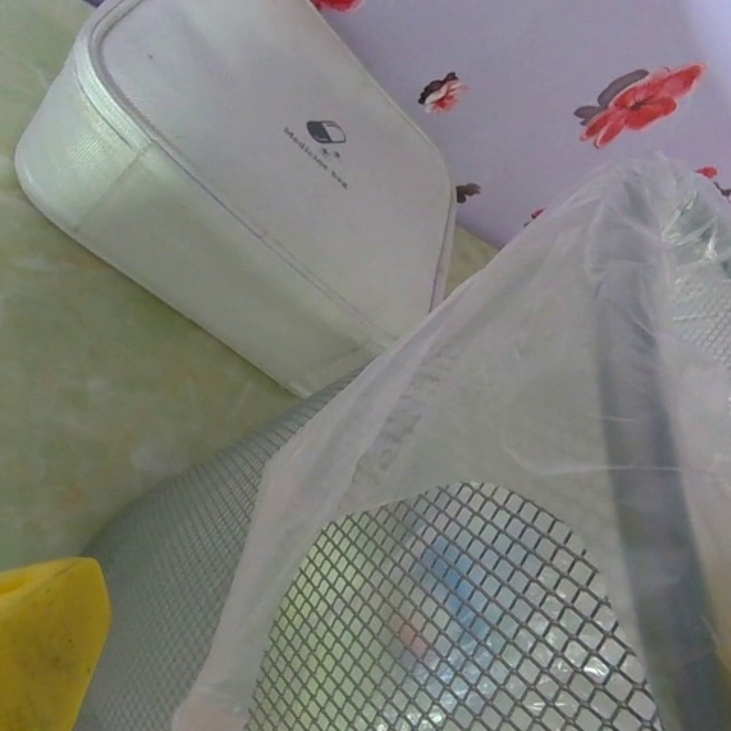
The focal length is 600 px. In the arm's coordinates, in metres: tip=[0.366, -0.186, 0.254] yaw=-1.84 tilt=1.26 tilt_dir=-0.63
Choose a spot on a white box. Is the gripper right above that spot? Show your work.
White box: pixel (209, 143)
Spot straight below the gripper: (401, 552)
Offset right in the picture ≈ 0.003 m
Offset up in the picture ≈ 0.236 m
Picture right, in the arm's axes = (cos(yaw), sin(yaw)) = (cos(-1.84), sin(-1.84)) = (-0.266, -0.964)
Picture up, in the arm's axes = (-sin(yaw), cos(yaw)) = (0.964, -0.266)
Move = offset right × picture right + offset up × picture up = 0.003 × (-0.266, -0.964) + 0.236 × (0.964, -0.266) = (0.227, -0.066) m
Target = tip + move = (0.366, -0.186) + (0.227, -0.066) = (0.593, -0.252) m
Length of the move = √(0.227² + (-0.066)²) = 0.236 m
Lined up (within 0.02 m)? 0.236 ≥ 0.02, so no
